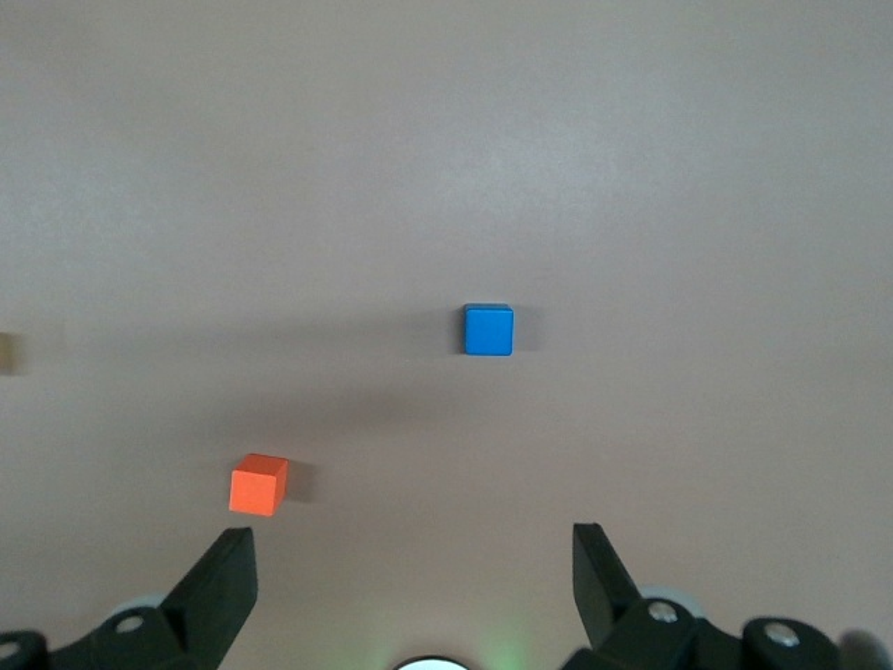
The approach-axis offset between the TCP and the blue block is 40.7cm.
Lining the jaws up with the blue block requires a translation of 5.5cm right and 2.6cm up.
